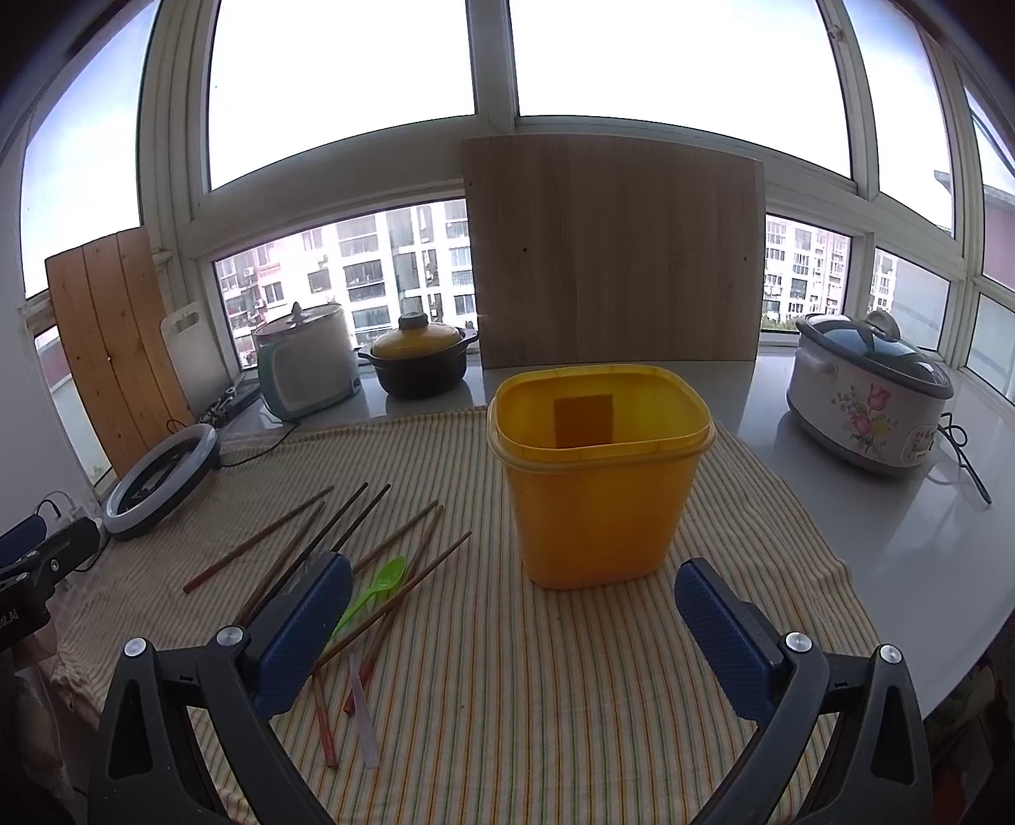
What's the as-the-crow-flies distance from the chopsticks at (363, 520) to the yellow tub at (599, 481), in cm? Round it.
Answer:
26 cm
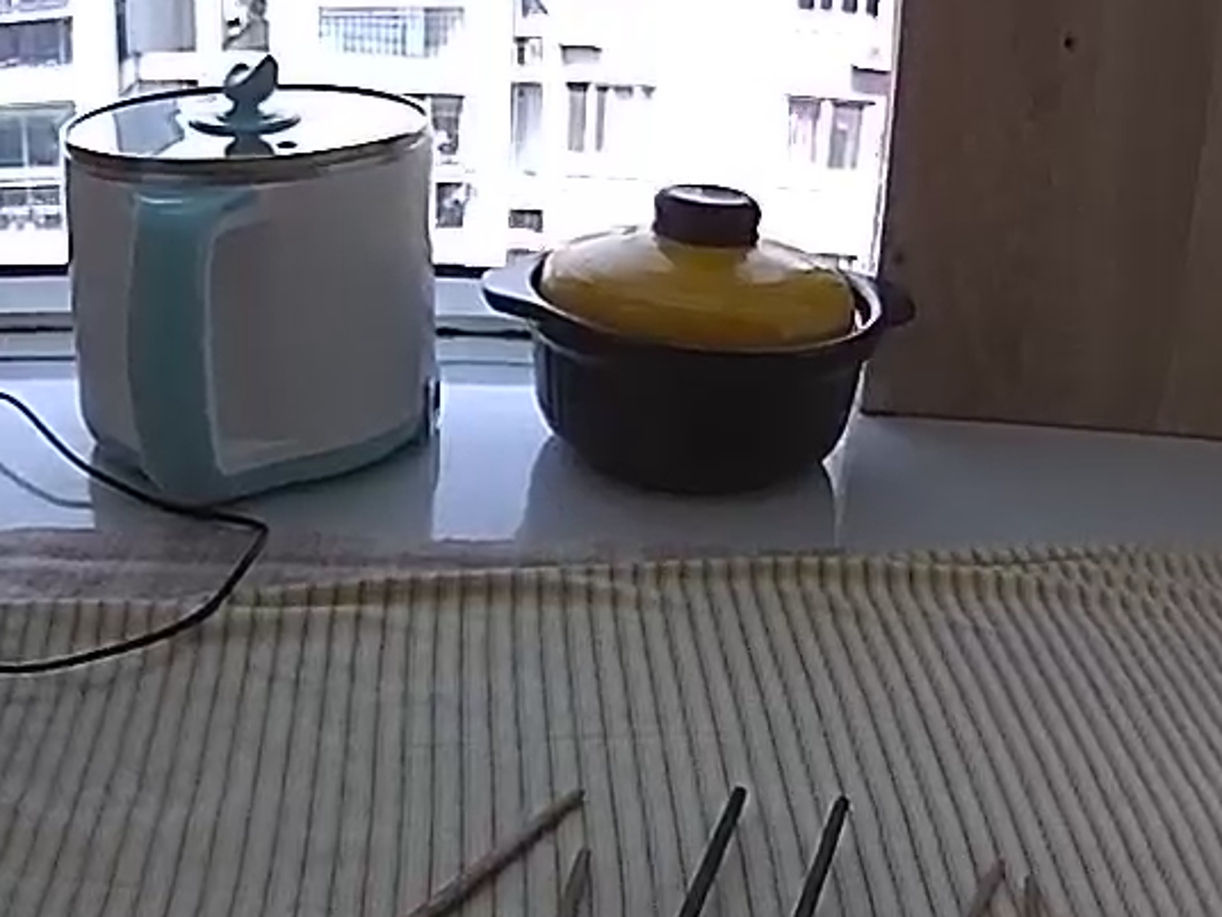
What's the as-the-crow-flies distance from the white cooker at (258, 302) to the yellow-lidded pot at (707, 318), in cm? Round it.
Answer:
19 cm
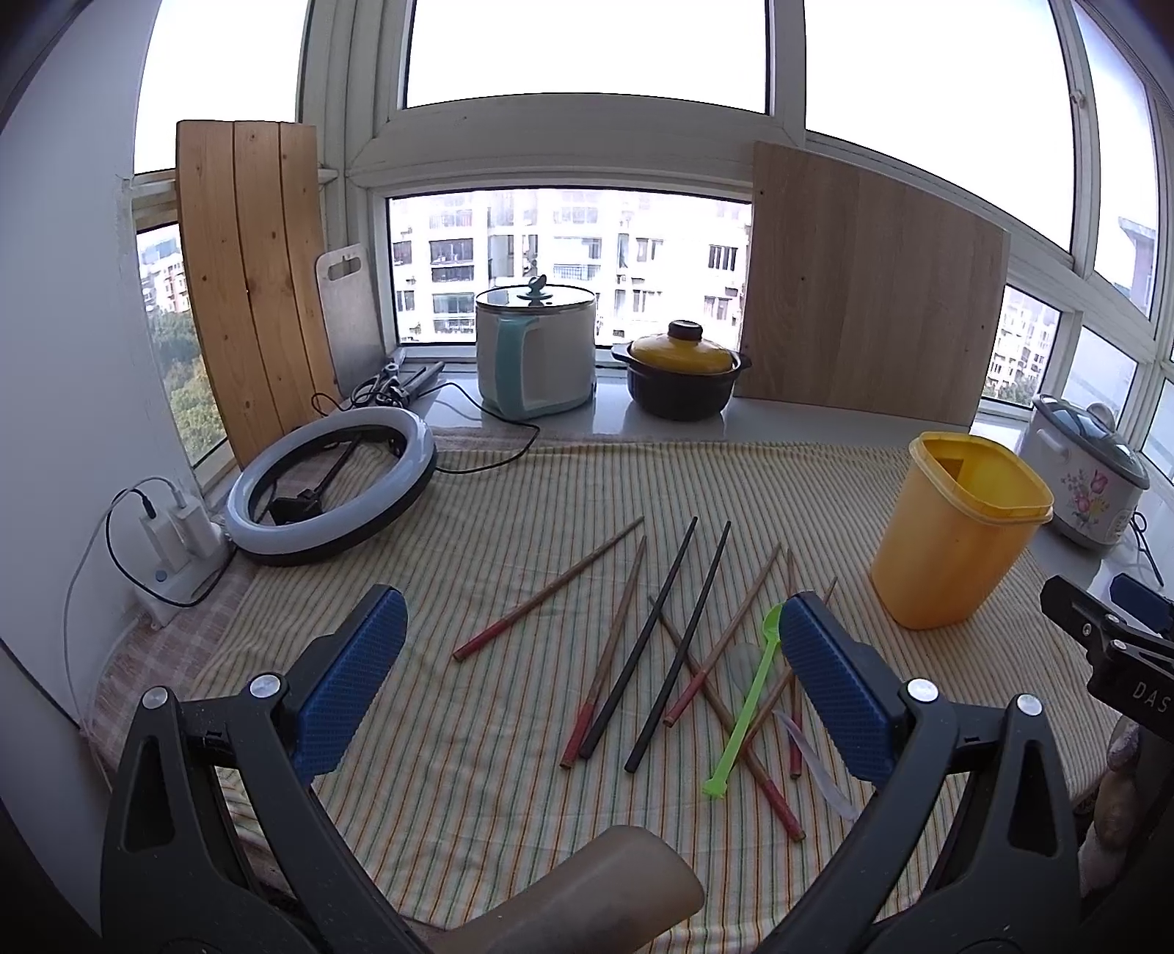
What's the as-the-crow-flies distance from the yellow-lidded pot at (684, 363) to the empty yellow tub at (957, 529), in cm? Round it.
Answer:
40 cm
